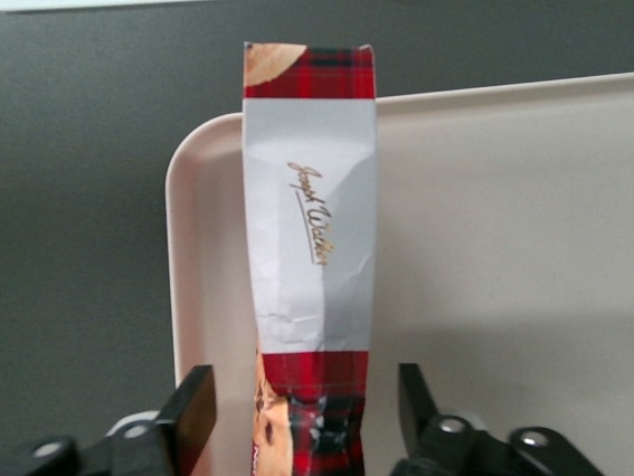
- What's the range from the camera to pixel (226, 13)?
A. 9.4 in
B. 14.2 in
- A. 9.4 in
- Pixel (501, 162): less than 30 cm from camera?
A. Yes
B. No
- A. Yes
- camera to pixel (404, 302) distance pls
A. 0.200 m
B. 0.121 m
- A. 0.200 m
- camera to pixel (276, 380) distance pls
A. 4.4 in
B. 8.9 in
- A. 4.4 in
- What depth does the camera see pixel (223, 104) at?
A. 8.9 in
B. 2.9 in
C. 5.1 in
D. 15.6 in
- A. 8.9 in
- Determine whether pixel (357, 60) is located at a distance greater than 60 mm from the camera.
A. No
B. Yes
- B. Yes
